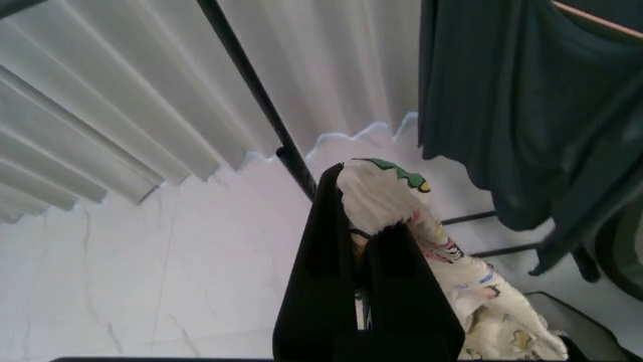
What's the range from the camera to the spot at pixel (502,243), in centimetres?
111.2 centimetres
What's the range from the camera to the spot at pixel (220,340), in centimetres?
121.2 centimetres
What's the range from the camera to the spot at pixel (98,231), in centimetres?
162.5 centimetres
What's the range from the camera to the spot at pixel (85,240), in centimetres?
161.9 centimetres
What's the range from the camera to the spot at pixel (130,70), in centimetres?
107.5 centimetres
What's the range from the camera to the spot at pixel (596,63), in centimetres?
40.5 centimetres
